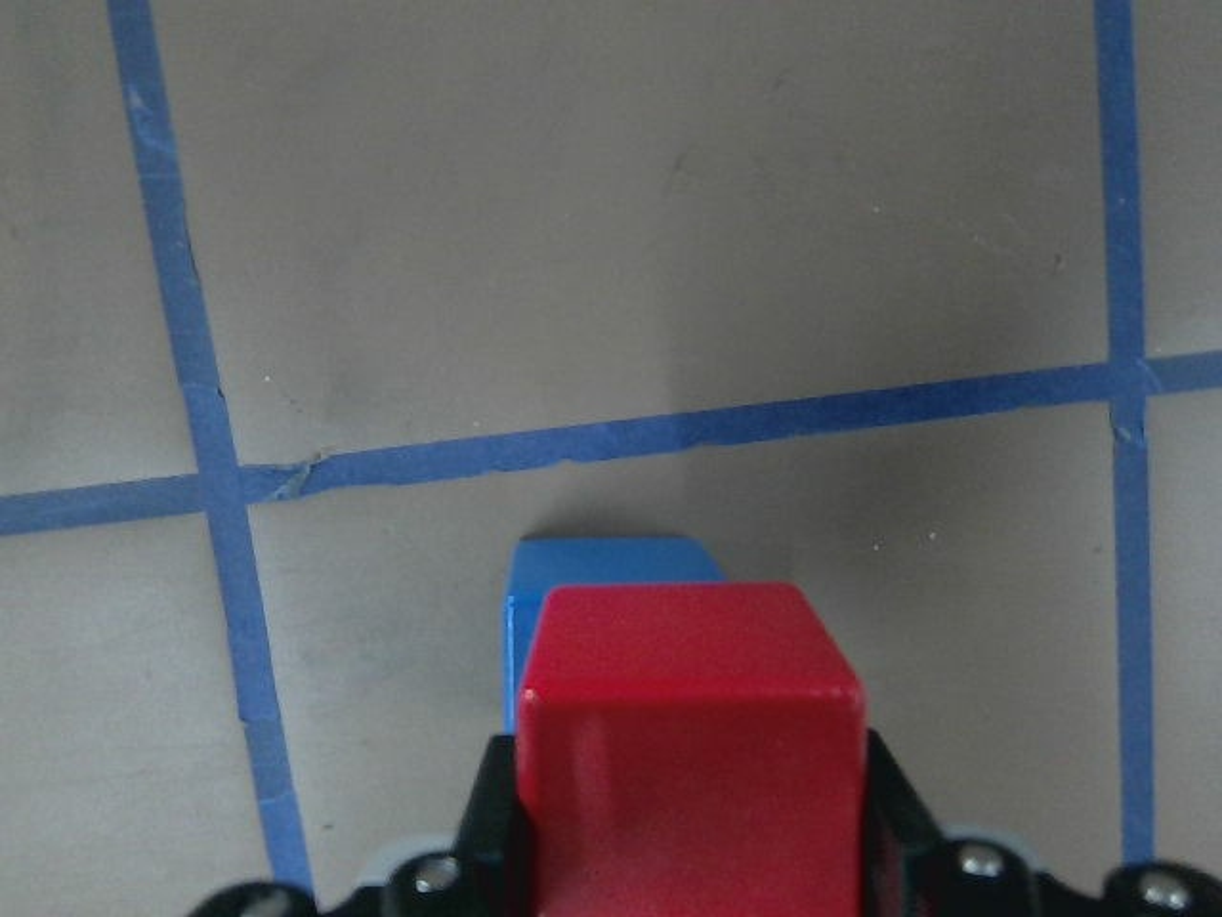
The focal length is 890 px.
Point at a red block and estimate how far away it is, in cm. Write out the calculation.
Location: (694, 715)
Endpoints: (518, 750), (863, 750)
Apparent size = 863 - 518 = 345 px
Actual size ≈ 4.8 cm
Depth = focal length × actual size / apparent size = 890 × 4.8 / 345 = 12.4 cm
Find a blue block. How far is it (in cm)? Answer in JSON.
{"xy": [545, 562], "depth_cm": 20.8}
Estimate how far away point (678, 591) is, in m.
0.165
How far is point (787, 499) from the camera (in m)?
0.233
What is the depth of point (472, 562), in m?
0.230
